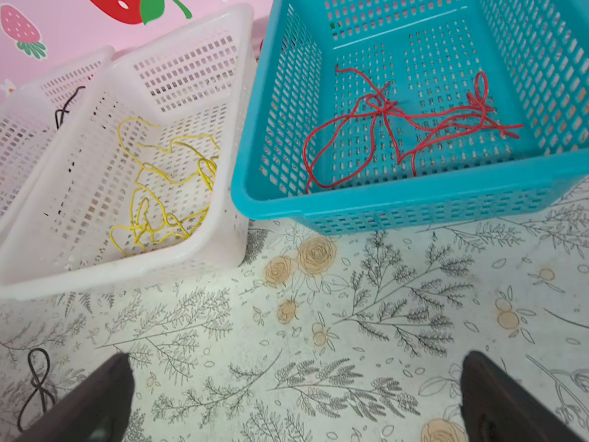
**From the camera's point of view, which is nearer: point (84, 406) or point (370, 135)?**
point (84, 406)

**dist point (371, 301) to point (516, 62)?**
Best guess: 24.5 cm.

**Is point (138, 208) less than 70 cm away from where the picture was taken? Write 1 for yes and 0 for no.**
1

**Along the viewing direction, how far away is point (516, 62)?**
29.6 cm or so.

